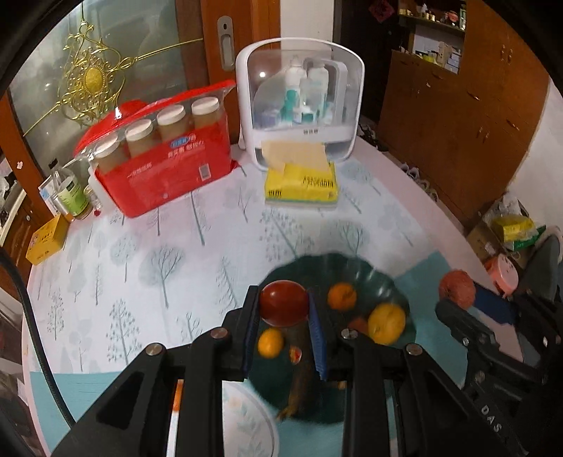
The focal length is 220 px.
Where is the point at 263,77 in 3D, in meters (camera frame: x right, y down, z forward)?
(-0.031, -0.307, 0.330)

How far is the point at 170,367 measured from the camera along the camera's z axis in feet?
0.206

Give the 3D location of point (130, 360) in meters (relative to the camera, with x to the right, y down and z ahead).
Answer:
(-0.229, 0.187, 0.232)

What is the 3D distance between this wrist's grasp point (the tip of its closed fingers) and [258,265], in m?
0.208

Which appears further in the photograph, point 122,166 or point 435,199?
point 435,199

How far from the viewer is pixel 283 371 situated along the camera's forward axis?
9.19 inches

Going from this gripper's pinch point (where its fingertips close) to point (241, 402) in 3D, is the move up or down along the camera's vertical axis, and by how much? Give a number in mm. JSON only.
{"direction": "down", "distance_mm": 175}

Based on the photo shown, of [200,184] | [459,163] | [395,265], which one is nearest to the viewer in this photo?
[395,265]

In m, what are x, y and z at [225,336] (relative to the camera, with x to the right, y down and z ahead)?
(-0.021, 0.037, 0.074)

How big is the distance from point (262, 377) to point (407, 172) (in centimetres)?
185.8

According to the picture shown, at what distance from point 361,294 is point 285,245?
0.472ft

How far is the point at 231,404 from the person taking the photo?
0.211 metres

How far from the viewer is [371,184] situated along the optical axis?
0.450 meters

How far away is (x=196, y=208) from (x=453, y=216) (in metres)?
1.876

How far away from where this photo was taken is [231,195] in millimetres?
432

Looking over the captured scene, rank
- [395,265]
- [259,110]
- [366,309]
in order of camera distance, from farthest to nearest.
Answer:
1. [259,110]
2. [395,265]
3. [366,309]

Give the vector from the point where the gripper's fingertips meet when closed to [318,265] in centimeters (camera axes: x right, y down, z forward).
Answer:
(5.6, 0.5, 18.0)

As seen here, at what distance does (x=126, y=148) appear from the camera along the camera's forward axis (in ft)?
0.961

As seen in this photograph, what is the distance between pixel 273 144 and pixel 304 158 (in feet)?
0.207

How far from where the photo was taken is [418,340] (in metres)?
0.249

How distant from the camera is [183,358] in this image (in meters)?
0.067

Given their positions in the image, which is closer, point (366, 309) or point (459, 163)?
point (366, 309)

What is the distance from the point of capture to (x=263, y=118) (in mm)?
392

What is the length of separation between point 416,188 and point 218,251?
1.553 feet

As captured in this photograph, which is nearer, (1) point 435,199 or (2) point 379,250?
(2) point 379,250

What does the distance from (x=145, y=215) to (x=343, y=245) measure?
16.09 inches

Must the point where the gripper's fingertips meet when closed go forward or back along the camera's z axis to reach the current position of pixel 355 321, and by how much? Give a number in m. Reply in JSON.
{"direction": "forward", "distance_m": 0.118}
